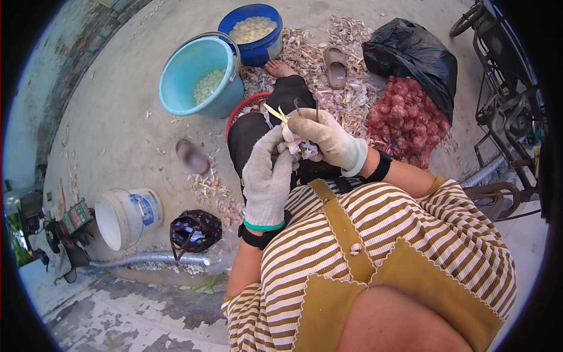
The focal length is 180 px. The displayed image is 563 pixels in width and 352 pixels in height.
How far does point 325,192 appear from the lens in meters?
0.32

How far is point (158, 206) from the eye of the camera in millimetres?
870

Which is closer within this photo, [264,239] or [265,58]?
[264,239]

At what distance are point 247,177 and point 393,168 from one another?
0.23m

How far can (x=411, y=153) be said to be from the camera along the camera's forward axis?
69.7cm

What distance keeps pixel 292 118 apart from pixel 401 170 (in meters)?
0.20

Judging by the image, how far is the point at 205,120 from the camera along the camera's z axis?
81.5 centimetres

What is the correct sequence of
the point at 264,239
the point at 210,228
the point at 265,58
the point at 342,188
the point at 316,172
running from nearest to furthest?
the point at 264,239 < the point at 342,188 < the point at 316,172 < the point at 265,58 < the point at 210,228

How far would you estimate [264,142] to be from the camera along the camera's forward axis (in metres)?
0.24

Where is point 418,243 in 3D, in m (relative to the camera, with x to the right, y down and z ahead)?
(0.141, 0.065, 0.131)

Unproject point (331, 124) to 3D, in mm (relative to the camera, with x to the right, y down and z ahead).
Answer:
(75, -76, 240)

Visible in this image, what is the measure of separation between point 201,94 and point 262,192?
734 millimetres

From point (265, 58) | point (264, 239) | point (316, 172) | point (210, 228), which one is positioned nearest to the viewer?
point (264, 239)

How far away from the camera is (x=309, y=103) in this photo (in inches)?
17.61

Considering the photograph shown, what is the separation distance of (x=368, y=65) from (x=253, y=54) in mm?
523

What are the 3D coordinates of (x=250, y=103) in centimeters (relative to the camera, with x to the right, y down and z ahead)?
(-11.4, -31.3, 69.9)

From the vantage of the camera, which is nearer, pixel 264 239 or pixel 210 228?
pixel 264 239

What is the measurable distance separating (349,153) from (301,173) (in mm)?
184

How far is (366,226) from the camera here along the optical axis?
182 mm

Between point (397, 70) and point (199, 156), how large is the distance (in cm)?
98.6

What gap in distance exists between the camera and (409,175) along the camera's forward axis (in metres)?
0.24

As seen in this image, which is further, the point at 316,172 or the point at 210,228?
the point at 210,228

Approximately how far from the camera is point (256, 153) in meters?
0.24
